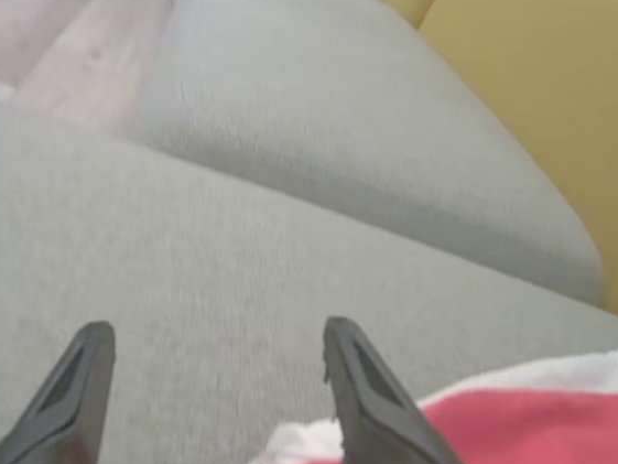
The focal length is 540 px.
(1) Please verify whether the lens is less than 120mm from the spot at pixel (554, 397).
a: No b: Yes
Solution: a: No
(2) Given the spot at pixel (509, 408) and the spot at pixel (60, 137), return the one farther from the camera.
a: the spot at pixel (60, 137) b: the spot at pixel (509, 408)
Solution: a: the spot at pixel (60, 137)
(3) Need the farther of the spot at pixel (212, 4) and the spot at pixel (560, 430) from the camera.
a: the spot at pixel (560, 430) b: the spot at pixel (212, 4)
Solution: b: the spot at pixel (212, 4)
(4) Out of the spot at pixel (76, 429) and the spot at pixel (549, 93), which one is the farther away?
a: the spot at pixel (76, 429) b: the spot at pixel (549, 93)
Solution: b: the spot at pixel (549, 93)
